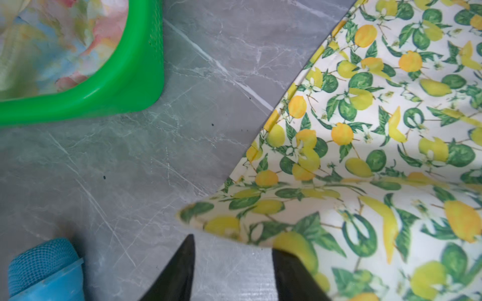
[request] Tell me how to nudge the arm so it's aiming right at the green basket at column 91, row 99. No need to be exact.
[reply] 9 cm left / 7 cm up
[request] The green basket at column 91, row 99: how far in front of the fingers, along the direction the hand points? No need to be exact.
[reply] 4 cm
